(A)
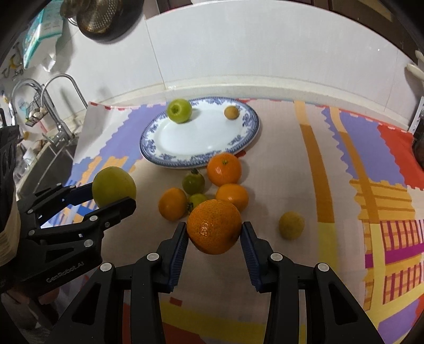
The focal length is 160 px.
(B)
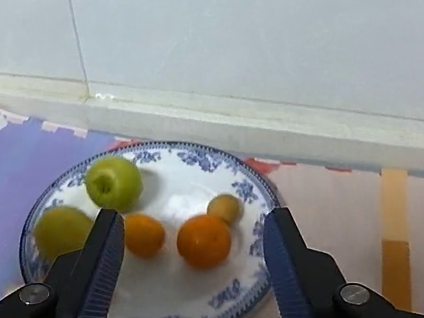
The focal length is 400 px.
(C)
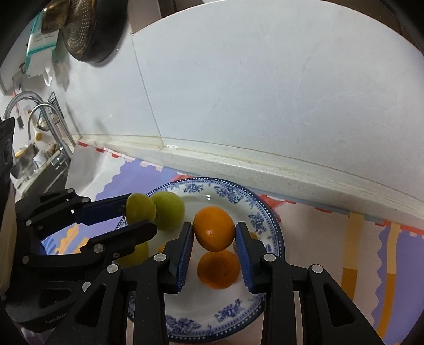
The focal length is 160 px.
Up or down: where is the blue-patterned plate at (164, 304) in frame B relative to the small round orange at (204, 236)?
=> Down
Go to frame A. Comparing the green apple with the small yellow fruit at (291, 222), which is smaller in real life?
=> The small yellow fruit
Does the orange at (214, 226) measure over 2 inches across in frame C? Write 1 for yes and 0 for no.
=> 0
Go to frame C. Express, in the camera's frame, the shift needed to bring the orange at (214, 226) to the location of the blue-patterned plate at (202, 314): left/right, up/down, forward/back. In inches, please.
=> Left by 0.5 inches / down by 3.9 inches / forward by 0.4 inches
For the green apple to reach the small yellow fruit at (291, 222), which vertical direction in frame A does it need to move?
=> Down
